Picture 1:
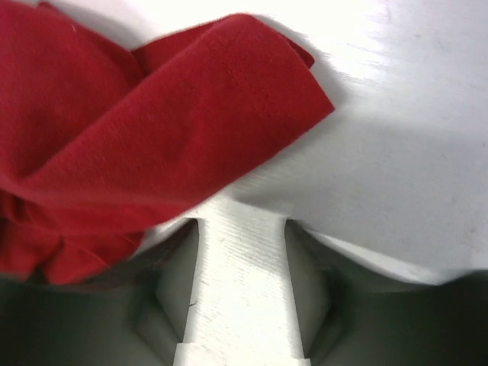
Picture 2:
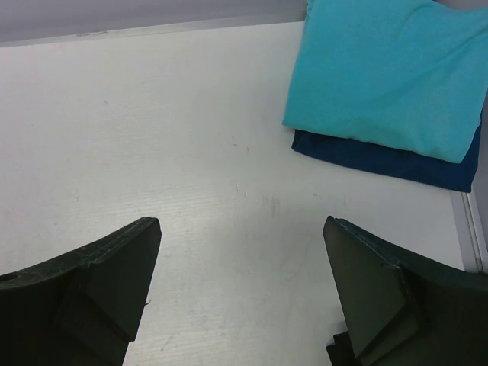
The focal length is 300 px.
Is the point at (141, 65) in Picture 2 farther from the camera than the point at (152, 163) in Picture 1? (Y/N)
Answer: Y
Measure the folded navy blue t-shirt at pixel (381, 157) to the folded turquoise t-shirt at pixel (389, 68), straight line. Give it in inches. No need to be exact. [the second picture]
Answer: About 4 inches
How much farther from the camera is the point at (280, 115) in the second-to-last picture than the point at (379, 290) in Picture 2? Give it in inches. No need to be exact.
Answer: 1 inch
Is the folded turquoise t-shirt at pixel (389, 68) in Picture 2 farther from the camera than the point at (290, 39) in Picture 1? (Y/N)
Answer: Y
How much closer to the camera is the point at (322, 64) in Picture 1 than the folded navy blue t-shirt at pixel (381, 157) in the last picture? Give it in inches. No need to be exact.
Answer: 10 inches
